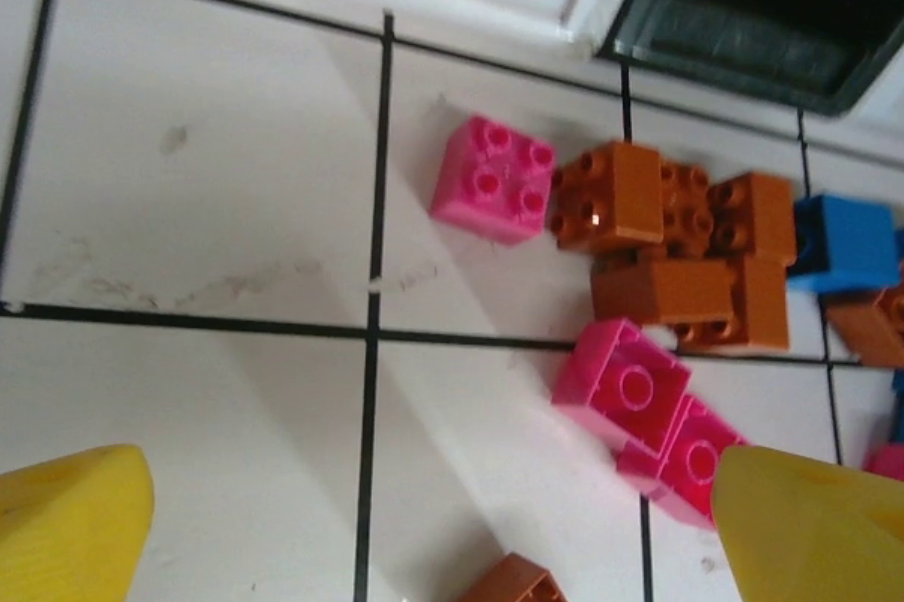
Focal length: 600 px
If the image is rotated 180 degrees, which side of the orange-brown lego at (516, 586) does the pink lego at (676, 479) end up on: right or left? left
If you traced a finger across the picture starting from its right side, would it hit the orange-brown lego at (516, 586) after the pink lego at (676, 479)? yes
Which edge of the photo, right or left, is the blue lego at (847, 235) farther from? left
For a vector drawn from the blue lego at (847, 235) to the magenta-pink lego at (492, 193) in image coordinates, does its horizontal component point right or left? left
